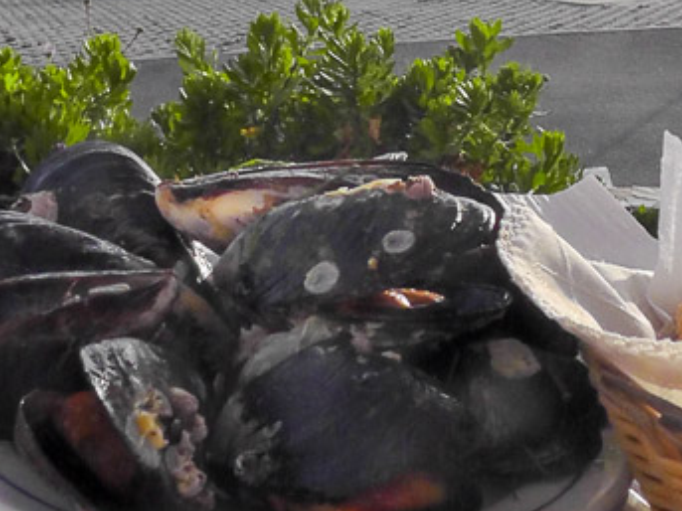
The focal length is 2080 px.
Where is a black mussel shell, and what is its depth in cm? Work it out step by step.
Location: (287, 183)
Endpoints: (160, 207), (490, 191)
Apparent size = √((490 - 160)² + (207 - 191)²) = 330 px
Physical size ≈ 9.6 cm
Distance from the camera = focal length × physical size / apparent size = 2080 × 9.6 / 330 = 60.5 cm
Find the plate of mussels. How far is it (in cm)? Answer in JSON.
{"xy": [243, 386], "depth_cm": 53.4}
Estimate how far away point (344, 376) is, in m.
0.52
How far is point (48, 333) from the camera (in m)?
0.55
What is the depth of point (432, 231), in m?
0.56
